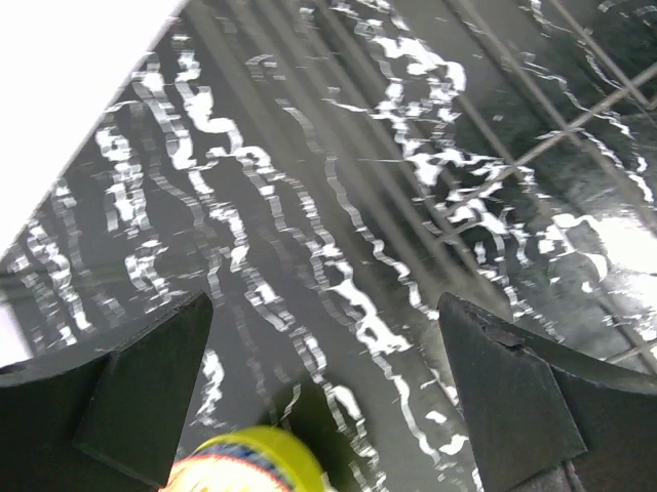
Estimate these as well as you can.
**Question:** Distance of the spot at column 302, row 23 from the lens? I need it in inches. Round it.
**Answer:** 11 inches

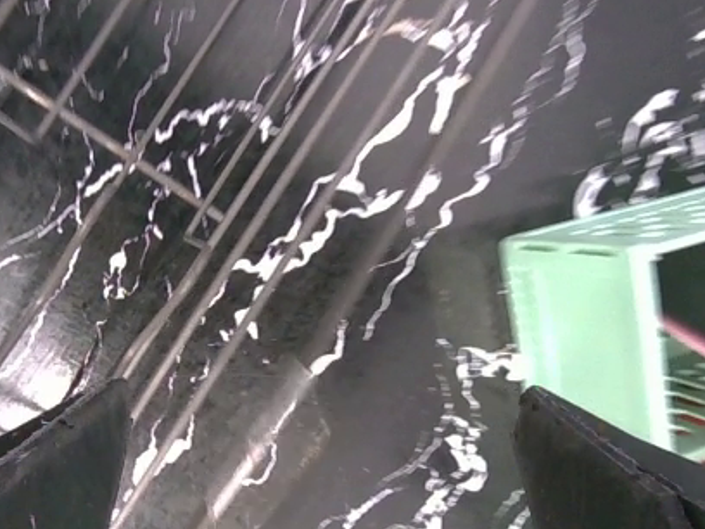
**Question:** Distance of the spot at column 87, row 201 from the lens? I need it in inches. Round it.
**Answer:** 10 inches

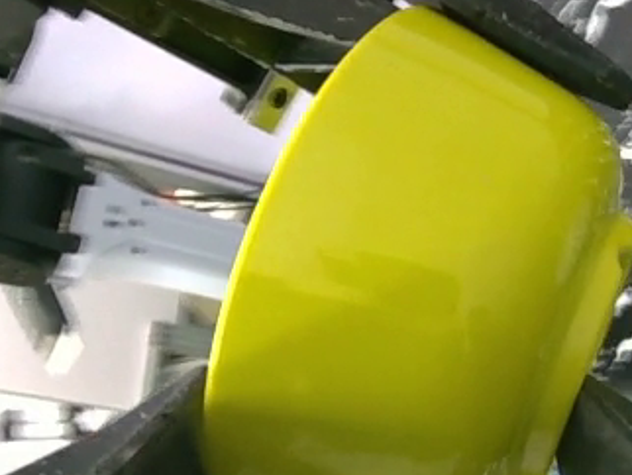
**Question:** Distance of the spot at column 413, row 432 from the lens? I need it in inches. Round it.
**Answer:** 5 inches

